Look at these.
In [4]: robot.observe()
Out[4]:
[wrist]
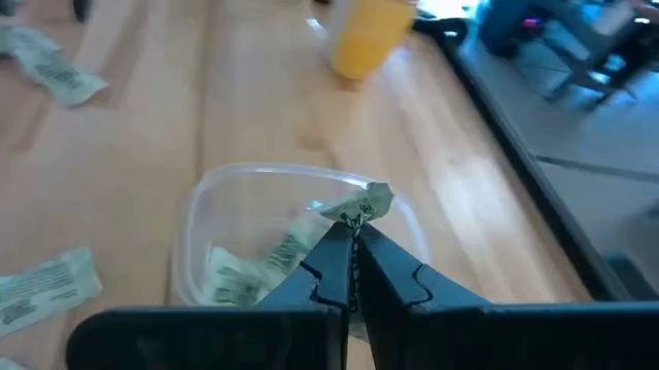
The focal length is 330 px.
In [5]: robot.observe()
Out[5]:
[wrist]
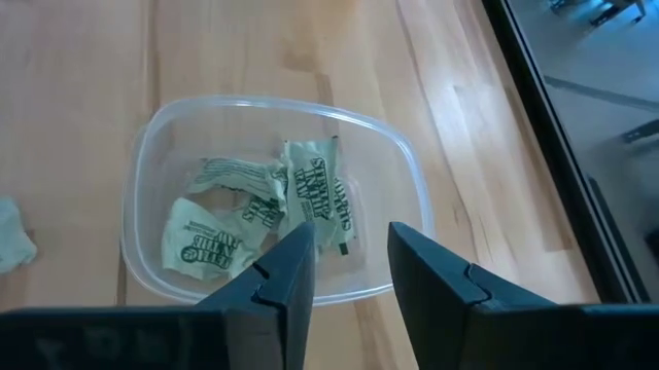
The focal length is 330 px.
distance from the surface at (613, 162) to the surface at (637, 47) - 1621 millimeters
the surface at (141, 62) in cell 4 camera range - 290 millimeters
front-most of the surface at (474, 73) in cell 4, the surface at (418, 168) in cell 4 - the surface at (418, 168) in cell 4
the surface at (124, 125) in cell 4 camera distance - 245 millimeters
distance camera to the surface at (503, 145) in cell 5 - 311 millimeters
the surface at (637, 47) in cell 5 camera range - 2841 millimeters
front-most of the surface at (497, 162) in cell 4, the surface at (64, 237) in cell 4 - the surface at (64, 237) in cell 4
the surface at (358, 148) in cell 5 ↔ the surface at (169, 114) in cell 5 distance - 131 millimeters
